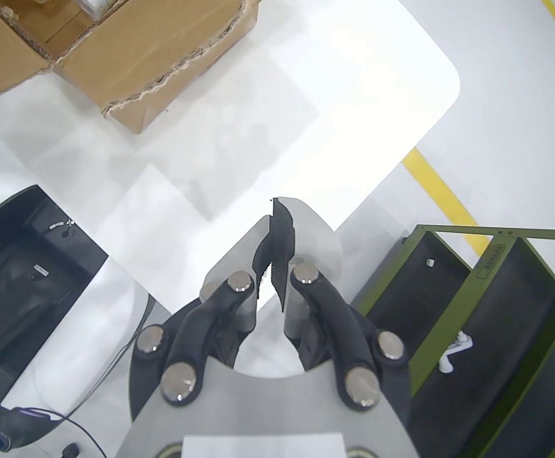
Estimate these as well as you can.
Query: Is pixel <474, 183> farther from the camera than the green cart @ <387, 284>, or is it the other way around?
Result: pixel <474, 183>
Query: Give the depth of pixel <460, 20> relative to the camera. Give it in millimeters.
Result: 1088 mm
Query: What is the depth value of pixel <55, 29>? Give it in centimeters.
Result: 29 cm
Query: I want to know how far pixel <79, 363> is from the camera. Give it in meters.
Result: 0.57 m
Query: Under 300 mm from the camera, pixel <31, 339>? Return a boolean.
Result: false
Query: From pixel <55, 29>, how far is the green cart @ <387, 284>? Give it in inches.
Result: 42 in
